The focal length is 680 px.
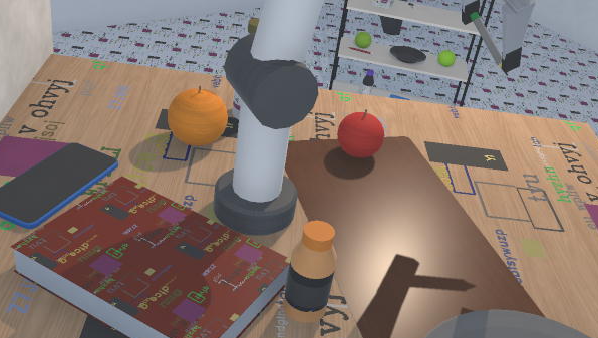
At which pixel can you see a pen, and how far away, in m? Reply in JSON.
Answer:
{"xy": [487, 39], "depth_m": 0.821}

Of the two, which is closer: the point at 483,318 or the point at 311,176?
the point at 483,318

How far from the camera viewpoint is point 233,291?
2.138 ft

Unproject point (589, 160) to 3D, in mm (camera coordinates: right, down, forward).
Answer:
(442, -12, 1022)

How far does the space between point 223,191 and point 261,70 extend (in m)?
0.170

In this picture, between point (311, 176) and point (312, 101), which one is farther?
point (311, 176)

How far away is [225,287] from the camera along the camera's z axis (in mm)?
655

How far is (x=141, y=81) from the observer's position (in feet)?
3.389

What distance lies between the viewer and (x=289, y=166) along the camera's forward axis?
0.897 meters

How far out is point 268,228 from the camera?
0.768m

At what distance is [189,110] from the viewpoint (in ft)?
2.830

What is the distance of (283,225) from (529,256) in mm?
298

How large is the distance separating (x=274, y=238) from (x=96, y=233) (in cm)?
19.4

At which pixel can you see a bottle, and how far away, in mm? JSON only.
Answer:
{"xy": [310, 273], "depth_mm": 638}

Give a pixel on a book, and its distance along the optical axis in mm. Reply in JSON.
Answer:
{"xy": [155, 273], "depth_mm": 658}

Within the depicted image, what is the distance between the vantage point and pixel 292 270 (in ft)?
2.138

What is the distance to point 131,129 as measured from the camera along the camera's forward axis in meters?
0.920

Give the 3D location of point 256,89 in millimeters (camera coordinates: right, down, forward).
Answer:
(-41, -77, 663)

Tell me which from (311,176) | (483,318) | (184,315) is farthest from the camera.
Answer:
(311,176)

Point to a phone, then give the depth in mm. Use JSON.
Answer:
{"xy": [49, 186], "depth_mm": 785}

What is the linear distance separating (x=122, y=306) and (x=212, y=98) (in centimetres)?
34.1
